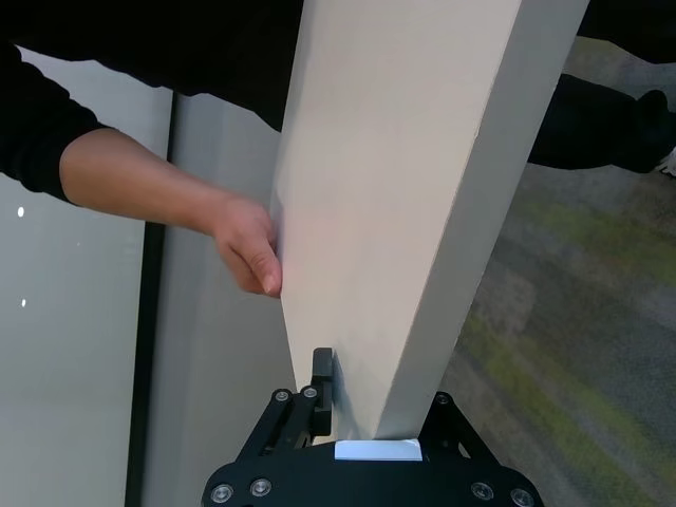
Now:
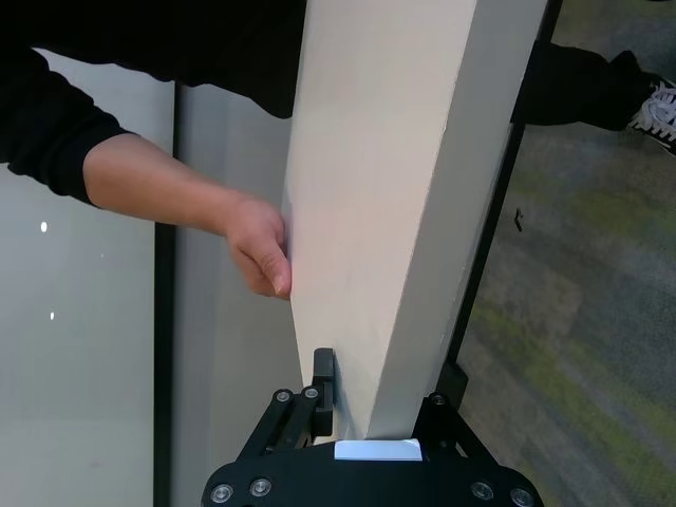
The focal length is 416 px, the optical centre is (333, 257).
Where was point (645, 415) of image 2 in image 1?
[583, 400]
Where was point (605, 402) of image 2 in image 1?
[551, 390]
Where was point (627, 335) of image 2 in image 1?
[572, 330]
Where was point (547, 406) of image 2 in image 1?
[502, 395]
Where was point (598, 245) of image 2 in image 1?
[551, 250]
